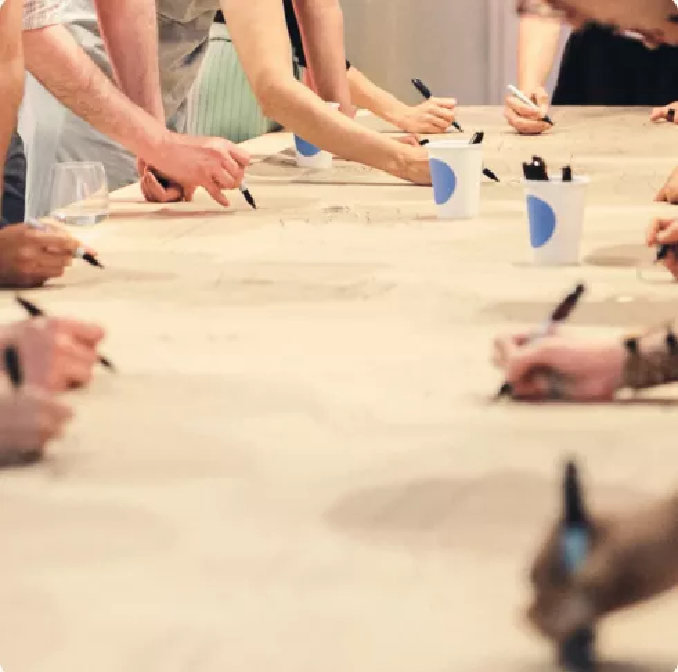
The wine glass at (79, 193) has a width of 0.09 m.
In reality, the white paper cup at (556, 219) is 0.07 m wide.
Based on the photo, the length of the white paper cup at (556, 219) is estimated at 0.11 m.
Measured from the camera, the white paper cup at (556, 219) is 2.17 m away.
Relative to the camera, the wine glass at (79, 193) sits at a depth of 2.50 m.
